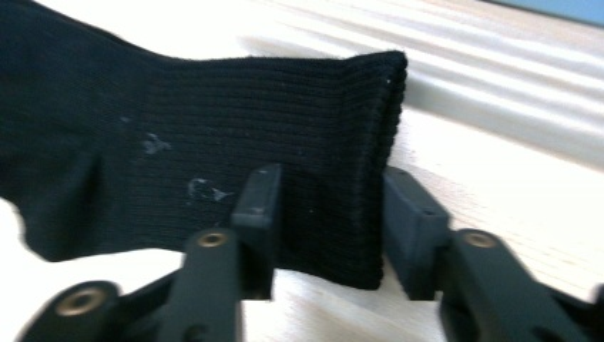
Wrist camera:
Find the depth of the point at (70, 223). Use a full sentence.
From where the picture was taken, the point at (70, 223) is about 121 mm away.

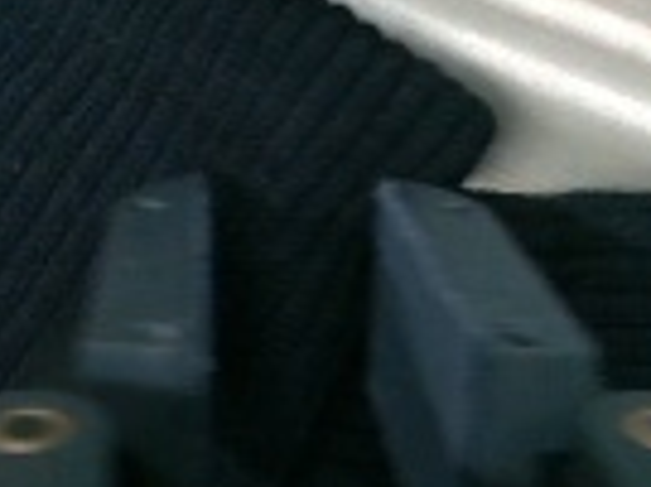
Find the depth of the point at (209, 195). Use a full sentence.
From where the picture was taken, the point at (209, 195) is about 100 mm away.

